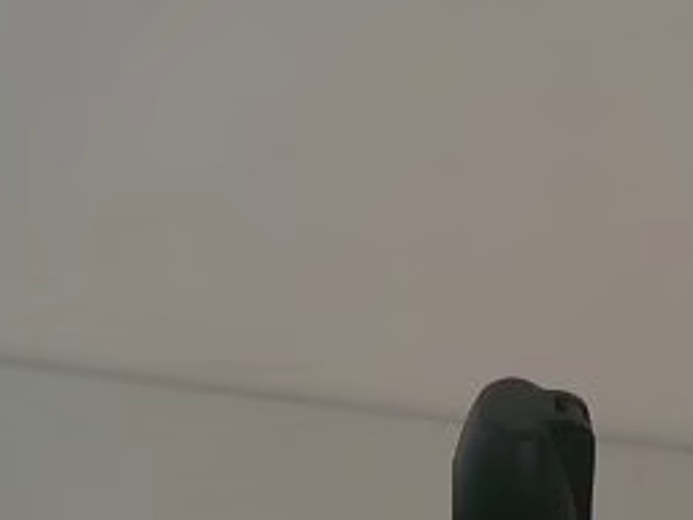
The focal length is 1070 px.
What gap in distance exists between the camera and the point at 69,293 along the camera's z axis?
2.192 ft

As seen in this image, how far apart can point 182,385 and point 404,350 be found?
13.5 cm

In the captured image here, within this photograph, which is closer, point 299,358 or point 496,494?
point 496,494

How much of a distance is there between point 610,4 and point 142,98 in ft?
0.830

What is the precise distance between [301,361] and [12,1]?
24.7 cm

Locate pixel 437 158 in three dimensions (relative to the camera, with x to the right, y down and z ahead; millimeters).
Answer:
(48, -52, 568)

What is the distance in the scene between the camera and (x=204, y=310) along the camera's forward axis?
2.121 ft

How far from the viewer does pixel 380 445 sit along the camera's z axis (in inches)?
23.12

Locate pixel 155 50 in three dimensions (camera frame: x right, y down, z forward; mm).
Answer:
(-98, -108, 589)

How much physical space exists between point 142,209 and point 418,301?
0.543 feet

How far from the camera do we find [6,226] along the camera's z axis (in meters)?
0.659

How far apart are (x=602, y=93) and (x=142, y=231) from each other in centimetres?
27.3

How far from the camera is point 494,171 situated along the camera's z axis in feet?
1.845

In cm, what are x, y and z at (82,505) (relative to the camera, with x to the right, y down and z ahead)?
(-13.3, 12.5, 54.5)

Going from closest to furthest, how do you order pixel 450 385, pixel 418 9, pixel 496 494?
pixel 496 494 < pixel 418 9 < pixel 450 385

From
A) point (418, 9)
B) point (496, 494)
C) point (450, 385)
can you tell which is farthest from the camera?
point (450, 385)

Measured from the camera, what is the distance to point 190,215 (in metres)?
0.623

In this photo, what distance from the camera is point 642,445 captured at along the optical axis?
58.2 centimetres

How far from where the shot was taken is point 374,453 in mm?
582

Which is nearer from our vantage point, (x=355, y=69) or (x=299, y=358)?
(x=355, y=69)

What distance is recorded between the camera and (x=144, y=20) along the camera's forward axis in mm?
585

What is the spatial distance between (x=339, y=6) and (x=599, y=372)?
24.0 cm
